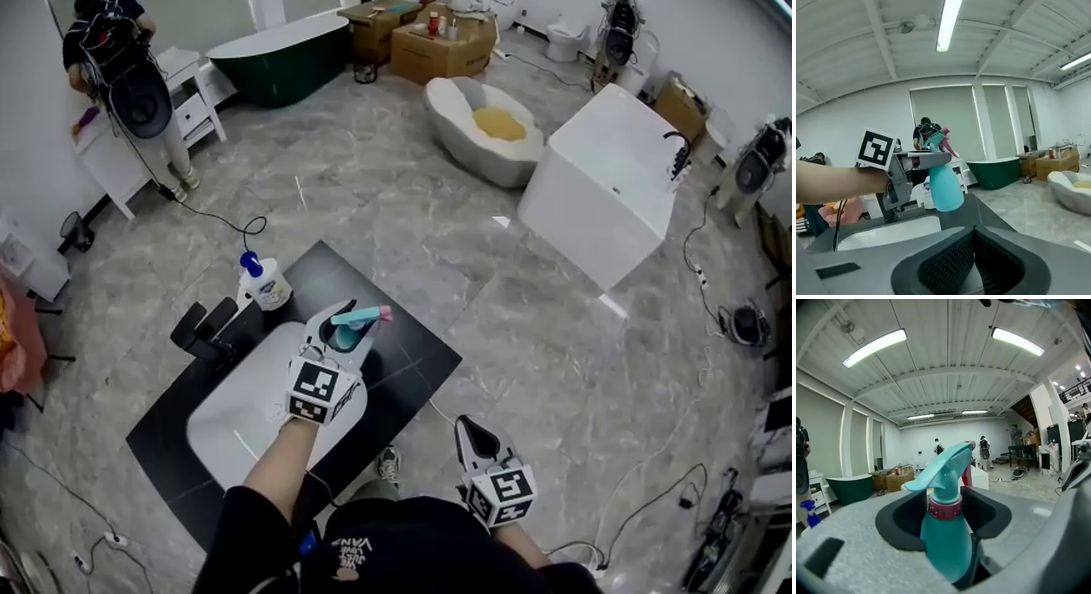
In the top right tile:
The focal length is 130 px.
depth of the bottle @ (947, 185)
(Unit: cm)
31.8 centimeters
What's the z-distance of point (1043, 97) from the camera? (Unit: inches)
132.1 inches
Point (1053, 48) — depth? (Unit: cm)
200.6 centimeters
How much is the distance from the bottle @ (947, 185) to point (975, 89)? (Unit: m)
3.330 meters
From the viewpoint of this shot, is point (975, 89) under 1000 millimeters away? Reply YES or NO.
NO
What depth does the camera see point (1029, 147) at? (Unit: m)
3.515 meters
